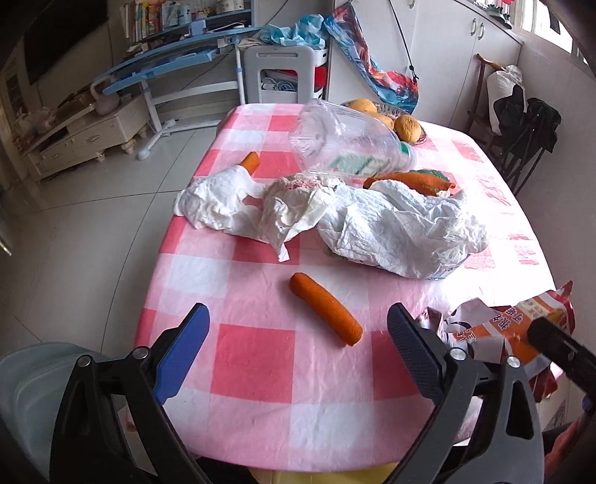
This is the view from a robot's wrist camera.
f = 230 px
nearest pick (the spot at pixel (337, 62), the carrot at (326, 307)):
carrot at (326, 307)
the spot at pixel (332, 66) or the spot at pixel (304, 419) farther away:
spot at pixel (332, 66)
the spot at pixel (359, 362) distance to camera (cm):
14.4
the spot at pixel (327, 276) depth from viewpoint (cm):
18.5
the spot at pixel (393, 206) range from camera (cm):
16.3
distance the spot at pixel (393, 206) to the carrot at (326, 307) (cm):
9.1
